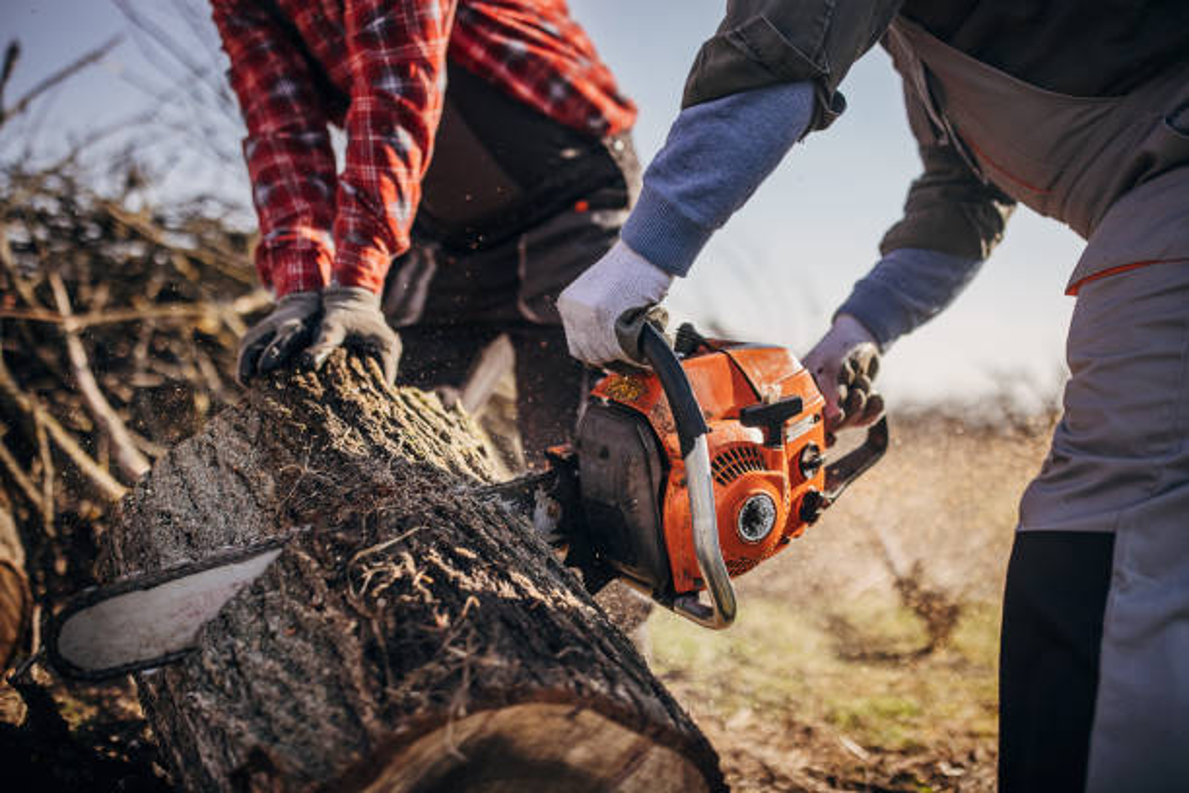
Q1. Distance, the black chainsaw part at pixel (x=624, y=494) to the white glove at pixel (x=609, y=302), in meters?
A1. They're about 0.20 m apart.

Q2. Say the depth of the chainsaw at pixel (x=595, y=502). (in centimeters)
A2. Approximately 80 cm.

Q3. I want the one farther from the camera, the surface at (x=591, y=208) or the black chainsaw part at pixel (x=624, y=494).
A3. The surface at (x=591, y=208) is deeper.

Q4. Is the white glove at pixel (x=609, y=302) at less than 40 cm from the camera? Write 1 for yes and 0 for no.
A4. 0

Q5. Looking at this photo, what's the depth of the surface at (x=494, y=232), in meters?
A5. 1.18 m, roughly.

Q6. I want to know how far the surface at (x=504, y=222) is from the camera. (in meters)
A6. 1.16 m or so.

